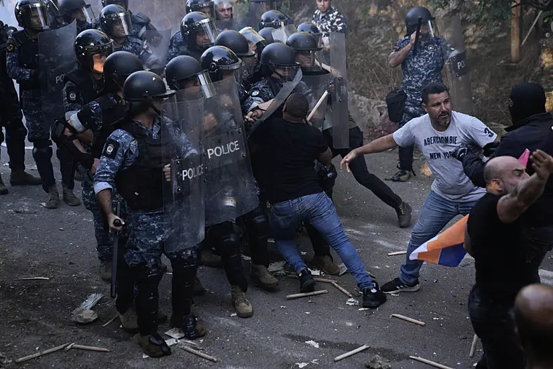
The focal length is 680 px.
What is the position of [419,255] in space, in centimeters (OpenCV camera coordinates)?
(98, 49, 465)

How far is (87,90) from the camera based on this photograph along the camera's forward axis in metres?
5.99

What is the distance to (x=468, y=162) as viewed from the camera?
15.4 ft

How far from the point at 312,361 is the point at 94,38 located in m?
3.45

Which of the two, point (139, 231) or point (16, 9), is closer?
point (139, 231)

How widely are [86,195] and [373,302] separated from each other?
2.58 m

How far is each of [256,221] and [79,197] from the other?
3.47 metres

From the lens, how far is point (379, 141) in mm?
5512

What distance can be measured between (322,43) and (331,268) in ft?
9.24

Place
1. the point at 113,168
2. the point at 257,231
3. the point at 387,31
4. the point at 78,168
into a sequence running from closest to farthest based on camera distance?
1. the point at 113,168
2. the point at 257,231
3. the point at 78,168
4. the point at 387,31

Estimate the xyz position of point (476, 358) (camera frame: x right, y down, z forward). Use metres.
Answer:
(1.36, 1.18, 4.59)

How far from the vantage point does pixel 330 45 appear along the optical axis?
6766mm

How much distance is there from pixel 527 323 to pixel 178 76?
384 cm

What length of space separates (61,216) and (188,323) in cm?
336

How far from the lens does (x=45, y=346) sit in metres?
4.80

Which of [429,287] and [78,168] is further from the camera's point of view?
[78,168]

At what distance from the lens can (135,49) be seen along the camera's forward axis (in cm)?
845

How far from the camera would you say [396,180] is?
29.5 feet

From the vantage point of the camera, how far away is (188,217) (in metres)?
4.71

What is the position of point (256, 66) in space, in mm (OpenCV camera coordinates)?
(-205, -1206, 6914)

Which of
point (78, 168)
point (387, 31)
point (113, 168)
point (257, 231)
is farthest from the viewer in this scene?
point (387, 31)

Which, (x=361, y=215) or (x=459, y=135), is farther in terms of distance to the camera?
(x=361, y=215)

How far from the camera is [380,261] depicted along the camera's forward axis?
6480 millimetres
